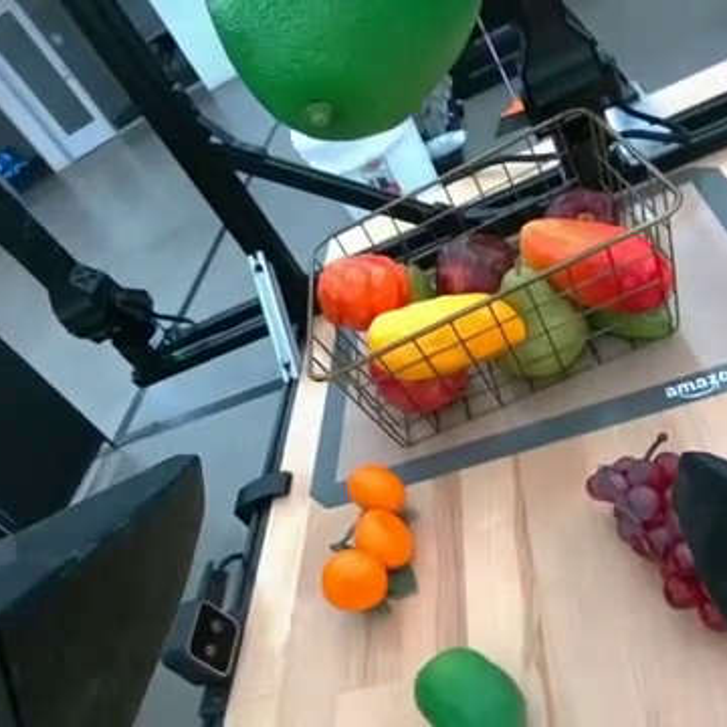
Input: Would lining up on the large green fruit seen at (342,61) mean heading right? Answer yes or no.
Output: No.
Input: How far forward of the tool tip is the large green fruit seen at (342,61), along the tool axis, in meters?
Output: 0.061
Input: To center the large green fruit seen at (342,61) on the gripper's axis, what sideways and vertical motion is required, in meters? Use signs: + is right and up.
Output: [-0.018, 0.068]
